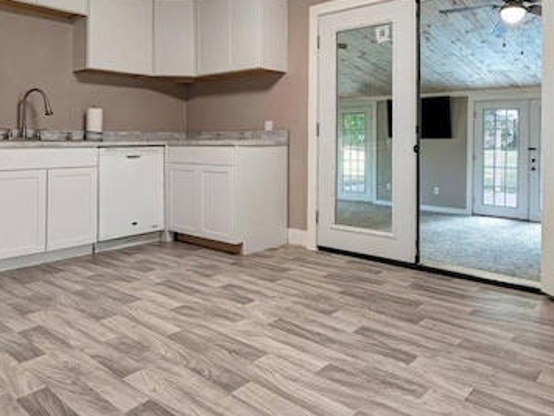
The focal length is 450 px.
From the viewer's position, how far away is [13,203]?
342cm

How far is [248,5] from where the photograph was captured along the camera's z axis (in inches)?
155

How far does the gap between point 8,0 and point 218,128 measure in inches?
82.0

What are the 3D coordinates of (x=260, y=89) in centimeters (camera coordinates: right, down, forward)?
(-15, -117, 435)

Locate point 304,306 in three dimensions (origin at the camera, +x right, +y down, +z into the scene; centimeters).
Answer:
(17, 55, 271)

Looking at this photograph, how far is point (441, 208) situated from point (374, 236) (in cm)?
416

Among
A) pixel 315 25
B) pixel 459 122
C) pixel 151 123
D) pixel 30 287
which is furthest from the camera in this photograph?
pixel 459 122

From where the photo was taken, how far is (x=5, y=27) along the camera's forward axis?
3821 mm

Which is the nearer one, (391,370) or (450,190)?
(391,370)

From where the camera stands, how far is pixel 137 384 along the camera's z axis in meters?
1.90

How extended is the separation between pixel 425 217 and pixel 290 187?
3.19 m

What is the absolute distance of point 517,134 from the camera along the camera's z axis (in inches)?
253

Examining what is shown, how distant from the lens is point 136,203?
4119mm

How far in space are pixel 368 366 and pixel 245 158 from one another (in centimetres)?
224

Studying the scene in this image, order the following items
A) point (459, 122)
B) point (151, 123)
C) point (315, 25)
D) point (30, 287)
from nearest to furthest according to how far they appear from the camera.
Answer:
1. point (30, 287)
2. point (315, 25)
3. point (151, 123)
4. point (459, 122)

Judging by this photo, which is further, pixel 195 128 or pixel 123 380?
pixel 195 128

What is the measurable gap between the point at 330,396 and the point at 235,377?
397 mm

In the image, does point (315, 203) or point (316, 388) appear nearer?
point (316, 388)

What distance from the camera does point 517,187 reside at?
6382mm

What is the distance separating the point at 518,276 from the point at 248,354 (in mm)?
2229

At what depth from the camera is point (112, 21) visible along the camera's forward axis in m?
4.15

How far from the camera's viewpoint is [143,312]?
266cm

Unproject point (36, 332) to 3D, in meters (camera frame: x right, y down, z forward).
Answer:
(-1.16, 0.59, 2.42)
